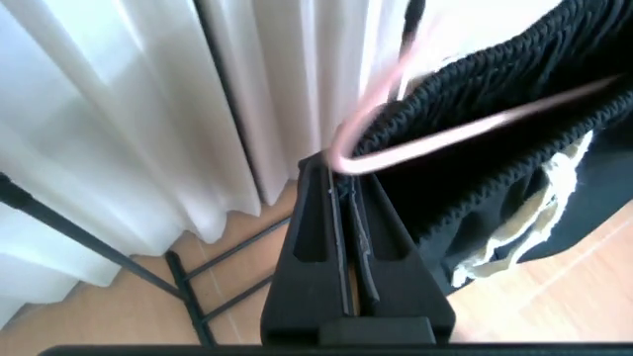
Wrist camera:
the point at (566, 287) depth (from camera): 109.2 cm
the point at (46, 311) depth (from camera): 106.0 cm
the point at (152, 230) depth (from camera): 102.3 cm
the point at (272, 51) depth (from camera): 72.0 cm
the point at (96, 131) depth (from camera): 66.5 cm
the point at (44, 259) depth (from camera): 84.3 cm
